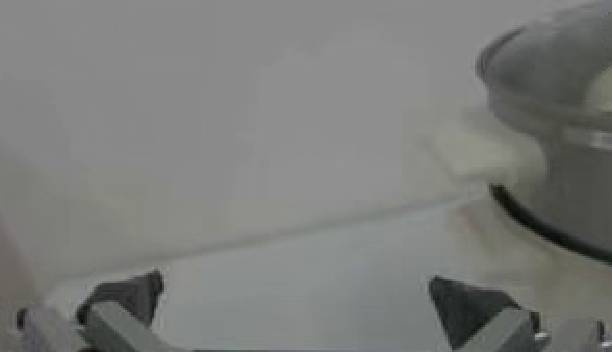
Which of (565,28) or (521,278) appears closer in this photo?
(521,278)

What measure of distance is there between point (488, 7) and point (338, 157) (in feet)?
0.703

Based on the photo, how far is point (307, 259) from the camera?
2.271 feet

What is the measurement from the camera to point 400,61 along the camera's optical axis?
0.695 meters

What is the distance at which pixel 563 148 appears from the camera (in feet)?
1.048

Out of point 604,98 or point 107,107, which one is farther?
point 107,107

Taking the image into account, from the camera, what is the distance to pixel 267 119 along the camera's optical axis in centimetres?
71.0

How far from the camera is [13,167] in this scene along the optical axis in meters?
0.714

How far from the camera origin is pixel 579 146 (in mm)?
311

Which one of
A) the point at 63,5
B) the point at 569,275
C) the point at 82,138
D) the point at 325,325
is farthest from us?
the point at 82,138

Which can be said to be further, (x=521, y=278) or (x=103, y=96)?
(x=103, y=96)

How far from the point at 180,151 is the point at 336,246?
0.190 meters

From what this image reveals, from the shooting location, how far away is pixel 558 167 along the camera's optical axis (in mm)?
327

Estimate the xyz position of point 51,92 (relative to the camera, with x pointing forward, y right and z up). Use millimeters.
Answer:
(688, -263, 86)

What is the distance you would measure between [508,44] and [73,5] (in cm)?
42.6

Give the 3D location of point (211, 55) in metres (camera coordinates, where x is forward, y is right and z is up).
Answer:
(0.683, -0.096, 0.123)

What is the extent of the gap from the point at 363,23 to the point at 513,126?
356 millimetres

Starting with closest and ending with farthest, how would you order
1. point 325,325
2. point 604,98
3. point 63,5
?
point 604,98, point 325,325, point 63,5

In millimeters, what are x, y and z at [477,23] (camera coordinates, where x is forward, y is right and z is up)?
(686, 171, 153)

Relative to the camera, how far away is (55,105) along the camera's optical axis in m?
0.693

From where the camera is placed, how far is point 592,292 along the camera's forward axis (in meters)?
0.346

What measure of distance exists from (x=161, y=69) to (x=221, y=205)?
0.159 metres

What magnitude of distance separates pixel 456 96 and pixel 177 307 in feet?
1.145
